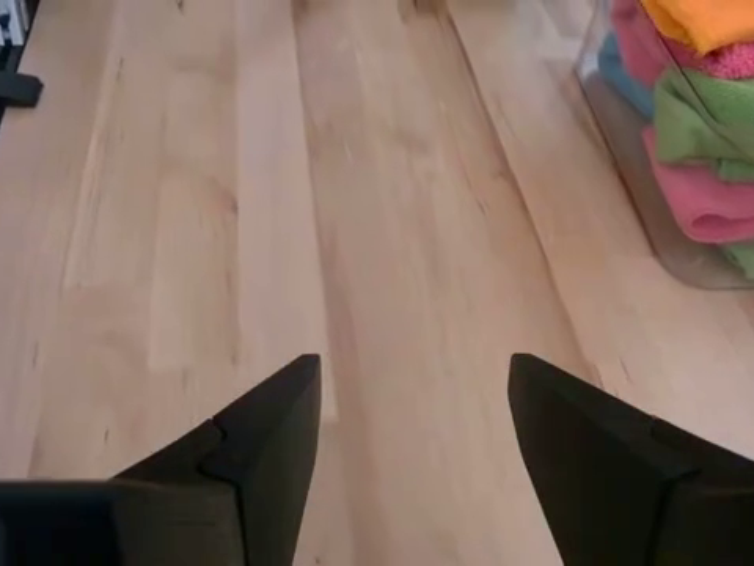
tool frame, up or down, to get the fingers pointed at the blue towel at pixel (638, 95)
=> up
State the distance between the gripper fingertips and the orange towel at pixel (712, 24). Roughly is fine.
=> 30 centimetres
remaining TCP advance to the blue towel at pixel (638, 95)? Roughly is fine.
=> 30 centimetres
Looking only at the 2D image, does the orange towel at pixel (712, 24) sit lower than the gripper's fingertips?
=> no
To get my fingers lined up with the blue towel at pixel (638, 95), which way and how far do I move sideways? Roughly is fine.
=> right 18 centimetres
